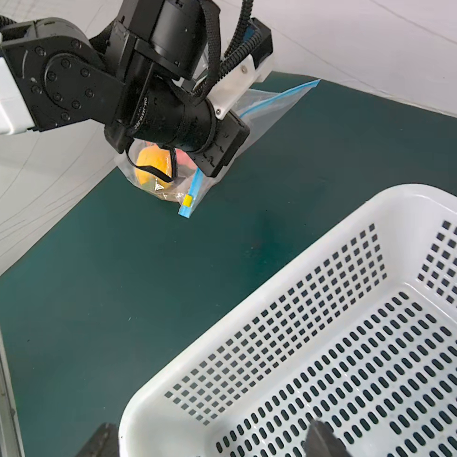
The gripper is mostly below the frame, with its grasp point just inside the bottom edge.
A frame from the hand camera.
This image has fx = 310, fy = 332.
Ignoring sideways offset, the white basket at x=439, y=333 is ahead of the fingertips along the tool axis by 0.187 metres.
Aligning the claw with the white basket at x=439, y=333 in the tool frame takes 0.232 metres right and 0.107 metres down.
